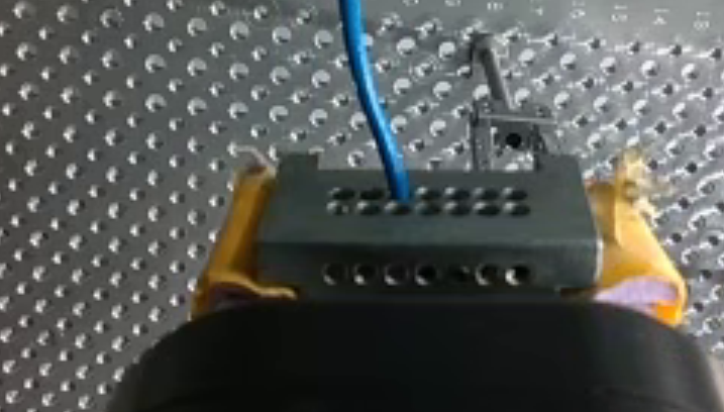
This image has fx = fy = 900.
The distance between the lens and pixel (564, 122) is 45.0 cm.
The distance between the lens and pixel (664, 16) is 42.4 cm.
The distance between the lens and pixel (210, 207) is 47.8 cm.
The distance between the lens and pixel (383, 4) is 42.9 cm.
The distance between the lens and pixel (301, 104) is 45.2 cm.
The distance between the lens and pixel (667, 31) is 42.8 cm.
